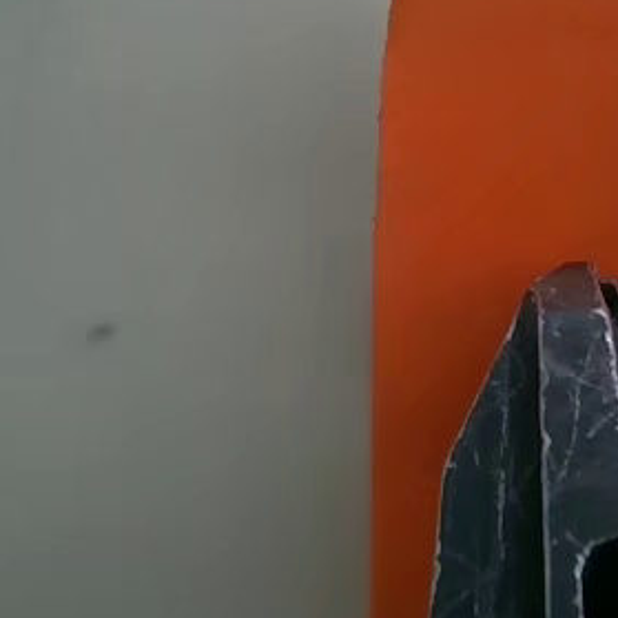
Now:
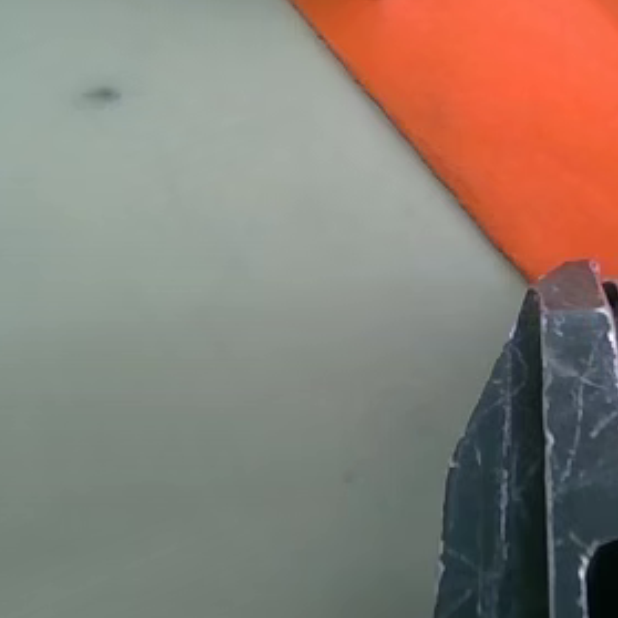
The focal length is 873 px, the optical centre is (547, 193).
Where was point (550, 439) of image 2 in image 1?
on the gripper
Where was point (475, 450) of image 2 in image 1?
on the gripper
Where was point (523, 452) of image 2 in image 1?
on the gripper
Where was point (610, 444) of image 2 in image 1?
on the gripper
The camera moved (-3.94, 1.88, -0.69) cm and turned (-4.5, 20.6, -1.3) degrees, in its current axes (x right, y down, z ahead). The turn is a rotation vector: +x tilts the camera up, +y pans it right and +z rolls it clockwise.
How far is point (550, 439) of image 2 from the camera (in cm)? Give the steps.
In image 1: it moves with the camera, so can't triangulate
Depth by eye ≈ 6.5 cm
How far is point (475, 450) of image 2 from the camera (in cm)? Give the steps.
In image 1: it moves with the camera, so can't triangulate
Depth by eye ≈ 6.7 cm
